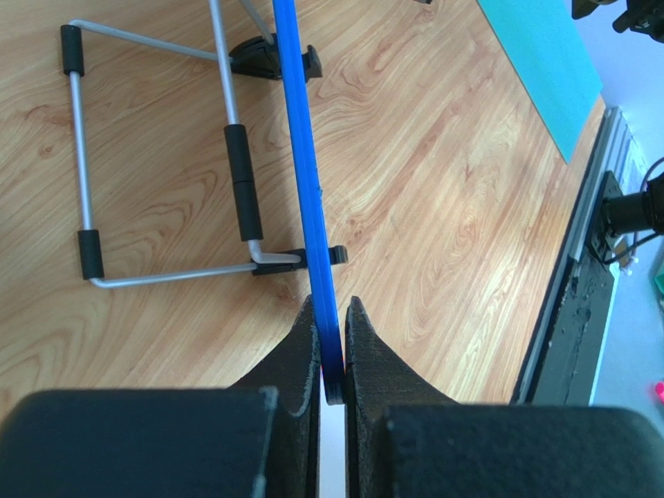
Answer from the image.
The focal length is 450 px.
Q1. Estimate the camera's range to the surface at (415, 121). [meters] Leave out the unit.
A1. 0.461

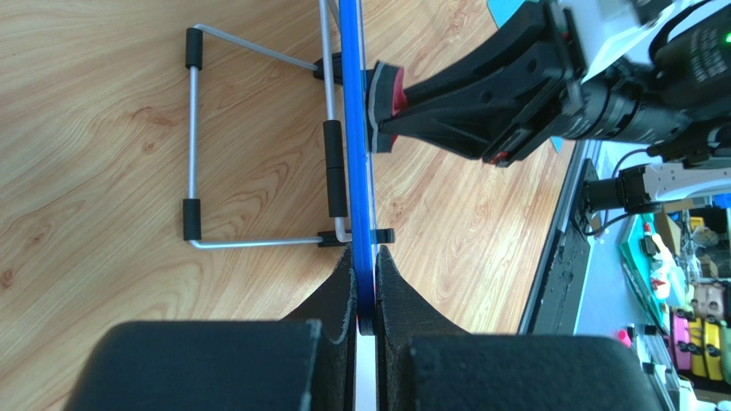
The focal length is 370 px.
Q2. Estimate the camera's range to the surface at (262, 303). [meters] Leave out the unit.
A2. 0.269

